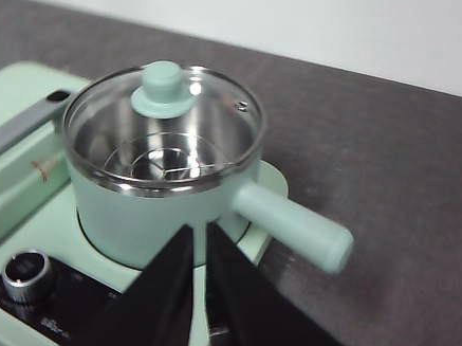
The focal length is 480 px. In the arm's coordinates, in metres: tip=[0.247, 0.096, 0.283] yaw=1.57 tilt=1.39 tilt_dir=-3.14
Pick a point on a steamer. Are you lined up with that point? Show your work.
Steamer: pixel (159, 213)
Going straight down, the gripper lands: below the picture
Offset right in the picture ~ -0.030 m
Offset up in the picture ~ 0.157 m
Picture right, in the arm's axes = (cos(yaw), sin(yaw)) = (cos(1.57), sin(1.57)) = (0.001, 1.000)
Picture up, in the arm's axes = (-sin(yaw), cos(yaw)) = (-1.000, 0.001)
Move = offset right * picture right + offset up * picture up = -0.030 * (0.001, 1.000) + 0.157 * (-1.000, 0.001) = (-0.157, -0.030) m
New position = tip + move = (0.247, 0.096) + (-0.157, -0.030) = (0.090, 0.066) m
Length of the move = sqrt((-0.157)**2 + (-0.030)**2) = 0.160 m
Lined up (within 0.02 m)? 0.160 >= 0.02, so no
